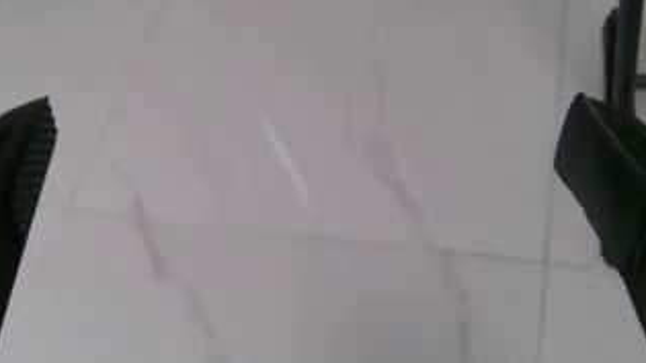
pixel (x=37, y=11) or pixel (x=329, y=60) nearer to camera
pixel (x=329, y=60)
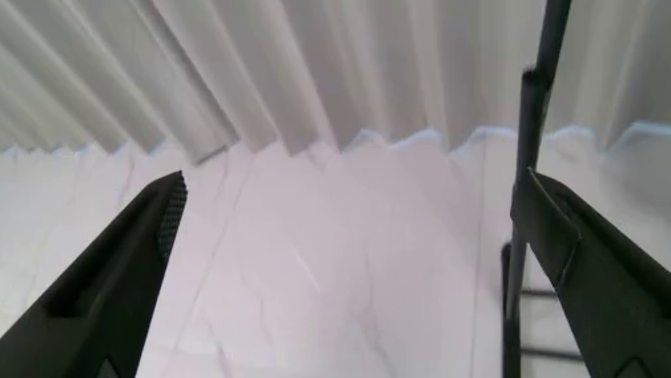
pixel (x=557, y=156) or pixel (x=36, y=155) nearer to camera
pixel (x=557, y=156)
